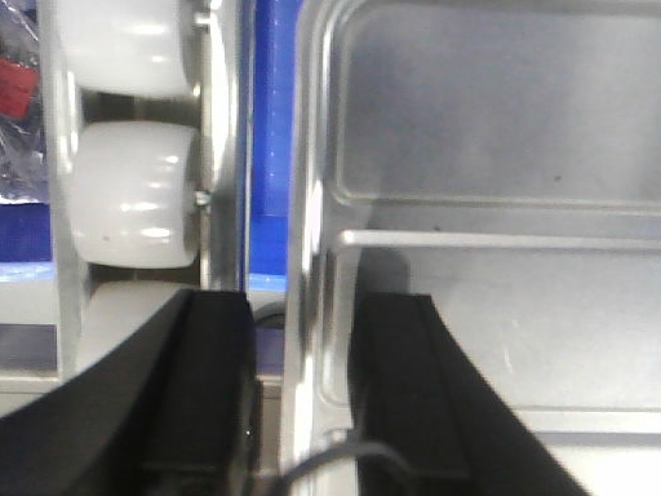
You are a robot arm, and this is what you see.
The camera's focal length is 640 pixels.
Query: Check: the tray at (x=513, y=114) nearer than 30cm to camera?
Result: Yes.
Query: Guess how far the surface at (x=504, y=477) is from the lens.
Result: ~7.4cm.
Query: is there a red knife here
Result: No.
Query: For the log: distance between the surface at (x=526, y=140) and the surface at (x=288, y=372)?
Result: ~6.3cm.
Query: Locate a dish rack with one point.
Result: No dish rack in view, so I can't say.
